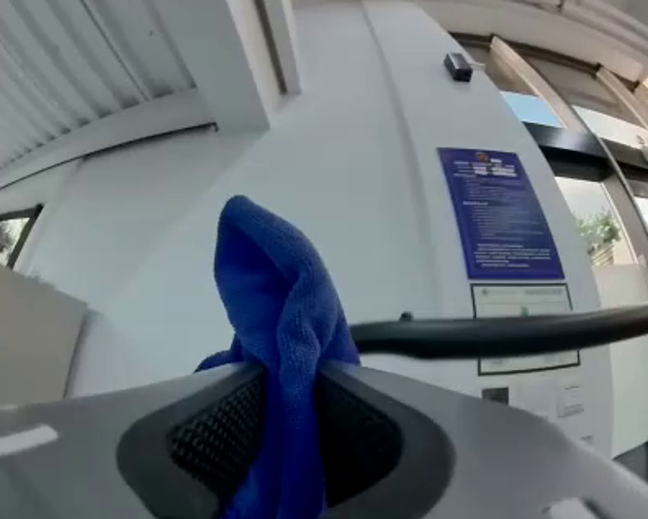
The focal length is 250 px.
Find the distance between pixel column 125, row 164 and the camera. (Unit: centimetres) 95.8 centimetres.
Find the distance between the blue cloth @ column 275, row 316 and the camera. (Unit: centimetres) 10.6 centimetres.
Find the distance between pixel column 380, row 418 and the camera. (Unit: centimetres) 6.9 centimetres.
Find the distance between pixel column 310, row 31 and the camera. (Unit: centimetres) 137.9 centimetres.
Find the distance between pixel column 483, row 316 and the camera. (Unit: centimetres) 52.9 centimetres.
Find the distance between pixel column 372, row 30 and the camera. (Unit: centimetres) 130.6 centimetres.
